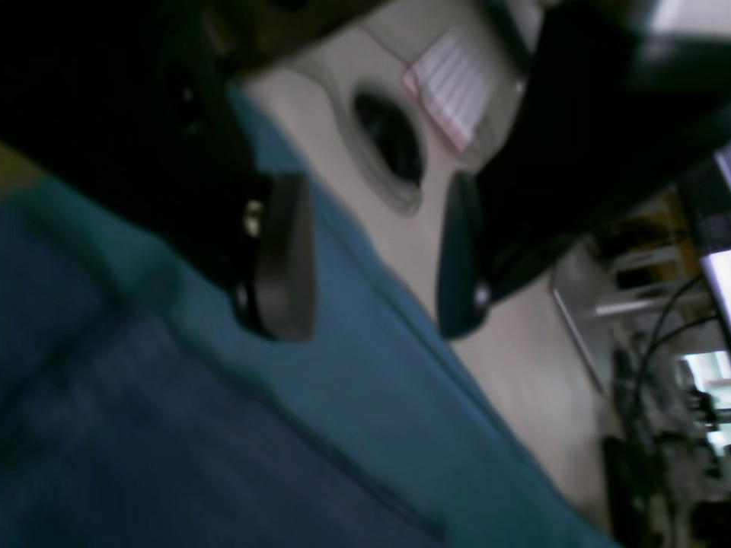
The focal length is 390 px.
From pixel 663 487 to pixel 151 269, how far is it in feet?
2.788

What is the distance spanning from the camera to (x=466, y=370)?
39.6 centimetres

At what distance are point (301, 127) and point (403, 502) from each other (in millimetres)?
296

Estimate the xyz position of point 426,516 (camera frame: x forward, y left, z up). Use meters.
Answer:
(0.292, -0.044, -0.176)

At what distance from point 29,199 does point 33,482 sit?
11.2cm

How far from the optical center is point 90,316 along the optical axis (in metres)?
0.178

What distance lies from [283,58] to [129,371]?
0.279 meters

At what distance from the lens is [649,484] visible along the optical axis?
591mm

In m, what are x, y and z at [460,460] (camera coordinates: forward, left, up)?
(0.343, -0.082, -0.162)

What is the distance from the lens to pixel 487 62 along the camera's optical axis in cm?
83.7

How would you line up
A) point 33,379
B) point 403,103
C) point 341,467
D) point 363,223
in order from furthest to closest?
point 403,103 > point 363,223 > point 341,467 > point 33,379

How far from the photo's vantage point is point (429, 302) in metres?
0.384

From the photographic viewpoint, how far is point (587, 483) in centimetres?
53.5

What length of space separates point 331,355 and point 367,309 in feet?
0.181

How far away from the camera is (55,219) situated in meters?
0.180

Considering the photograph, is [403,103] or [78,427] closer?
[78,427]

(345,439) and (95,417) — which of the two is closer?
(95,417)

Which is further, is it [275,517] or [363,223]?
[363,223]

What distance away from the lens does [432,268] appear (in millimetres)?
415

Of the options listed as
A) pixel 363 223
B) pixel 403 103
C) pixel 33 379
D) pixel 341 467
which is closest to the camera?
pixel 33 379

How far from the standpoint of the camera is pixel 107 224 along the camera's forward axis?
0.193 metres

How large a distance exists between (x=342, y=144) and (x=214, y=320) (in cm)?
21.8

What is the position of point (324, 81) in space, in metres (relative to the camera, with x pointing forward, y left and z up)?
(0.377, 0.039, 0.183)
